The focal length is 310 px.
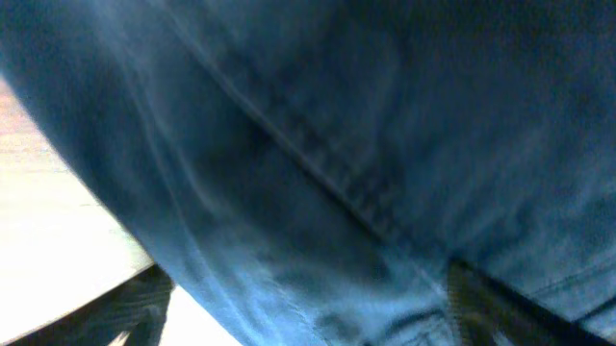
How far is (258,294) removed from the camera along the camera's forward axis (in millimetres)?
90

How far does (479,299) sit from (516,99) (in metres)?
0.05

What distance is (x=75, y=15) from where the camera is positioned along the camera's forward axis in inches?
2.44

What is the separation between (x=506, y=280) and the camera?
3.79 inches

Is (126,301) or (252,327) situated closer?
(126,301)

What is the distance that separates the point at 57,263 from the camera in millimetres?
90

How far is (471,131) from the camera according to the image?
76 mm

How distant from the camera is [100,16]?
6.2 centimetres

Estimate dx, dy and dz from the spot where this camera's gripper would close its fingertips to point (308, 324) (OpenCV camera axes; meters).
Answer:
(0.001, 0.012, 0.002)

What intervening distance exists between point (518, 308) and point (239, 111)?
2.94 inches

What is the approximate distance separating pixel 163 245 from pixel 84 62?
0.05 metres

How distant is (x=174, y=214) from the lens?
80mm

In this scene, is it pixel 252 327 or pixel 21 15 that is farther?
pixel 252 327

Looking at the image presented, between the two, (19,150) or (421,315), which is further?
(421,315)

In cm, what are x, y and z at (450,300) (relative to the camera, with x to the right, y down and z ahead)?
(4.3, 3.8, 9.2)

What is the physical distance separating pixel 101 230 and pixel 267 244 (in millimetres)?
46

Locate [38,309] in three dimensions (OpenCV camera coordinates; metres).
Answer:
(-0.083, 0.043, 0.097)

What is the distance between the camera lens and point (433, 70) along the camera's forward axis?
70 millimetres

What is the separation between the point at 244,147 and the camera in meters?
0.07

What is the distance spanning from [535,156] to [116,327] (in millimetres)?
110

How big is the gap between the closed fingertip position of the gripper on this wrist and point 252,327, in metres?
0.02

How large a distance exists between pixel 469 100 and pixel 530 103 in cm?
1.6

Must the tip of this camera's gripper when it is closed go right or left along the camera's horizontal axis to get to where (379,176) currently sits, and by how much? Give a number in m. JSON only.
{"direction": "right", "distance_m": 0.019}

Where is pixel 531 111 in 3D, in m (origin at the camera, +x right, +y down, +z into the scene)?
(0.055, -0.015, 0.075)
